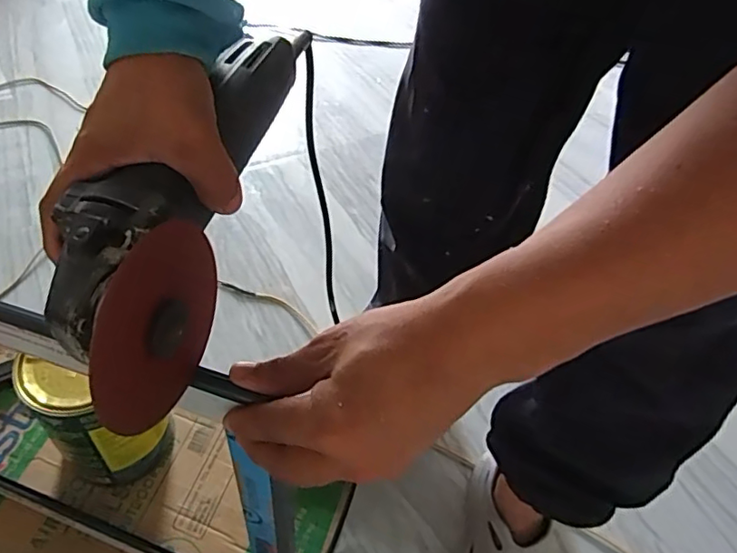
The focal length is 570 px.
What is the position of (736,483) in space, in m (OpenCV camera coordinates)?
(0.477, 0.280, 0.879)

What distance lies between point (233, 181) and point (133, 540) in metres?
0.606

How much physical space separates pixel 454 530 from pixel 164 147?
65.4 centimetres

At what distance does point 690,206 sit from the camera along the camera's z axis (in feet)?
0.778

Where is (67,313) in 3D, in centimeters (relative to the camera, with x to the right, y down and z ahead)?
(-13.7, 1.7, 23.4)

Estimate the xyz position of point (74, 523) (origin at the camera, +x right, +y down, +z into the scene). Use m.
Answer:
(-0.394, 0.332, 0.690)

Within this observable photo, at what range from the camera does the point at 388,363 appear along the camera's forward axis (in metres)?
0.260

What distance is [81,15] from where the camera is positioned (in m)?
1.852

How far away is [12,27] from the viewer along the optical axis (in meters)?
1.823

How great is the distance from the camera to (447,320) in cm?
26.5

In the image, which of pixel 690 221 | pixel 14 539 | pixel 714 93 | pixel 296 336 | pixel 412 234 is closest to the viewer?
pixel 690 221

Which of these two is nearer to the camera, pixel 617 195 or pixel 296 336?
pixel 617 195

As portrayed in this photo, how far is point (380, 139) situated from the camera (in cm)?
133.1

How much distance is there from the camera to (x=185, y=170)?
0.289 meters

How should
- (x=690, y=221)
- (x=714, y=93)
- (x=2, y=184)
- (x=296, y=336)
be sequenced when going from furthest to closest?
(x=2, y=184)
(x=296, y=336)
(x=714, y=93)
(x=690, y=221)

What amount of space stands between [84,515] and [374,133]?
3.265 ft

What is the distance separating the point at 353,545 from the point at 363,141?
2.898 ft

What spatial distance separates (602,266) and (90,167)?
0.809 ft

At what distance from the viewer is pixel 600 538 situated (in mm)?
795

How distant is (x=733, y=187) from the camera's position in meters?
0.230

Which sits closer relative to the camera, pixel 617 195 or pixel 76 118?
pixel 617 195

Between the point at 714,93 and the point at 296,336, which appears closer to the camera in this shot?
the point at 714,93

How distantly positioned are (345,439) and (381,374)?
3.2 centimetres
